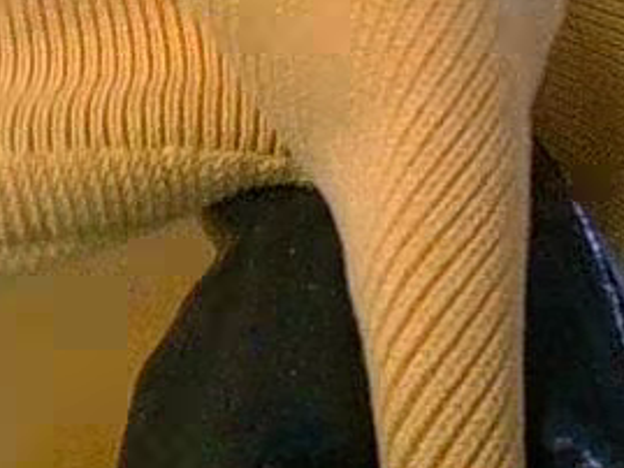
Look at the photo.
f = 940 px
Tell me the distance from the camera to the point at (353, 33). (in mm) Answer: 62 millimeters
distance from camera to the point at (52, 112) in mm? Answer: 79 millimeters
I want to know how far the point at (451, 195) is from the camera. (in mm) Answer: 60 millimeters
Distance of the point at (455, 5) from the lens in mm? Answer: 60 millimeters
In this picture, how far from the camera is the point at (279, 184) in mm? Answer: 73 millimeters
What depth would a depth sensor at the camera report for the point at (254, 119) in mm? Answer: 75 millimeters
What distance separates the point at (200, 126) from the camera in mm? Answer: 77 millimeters
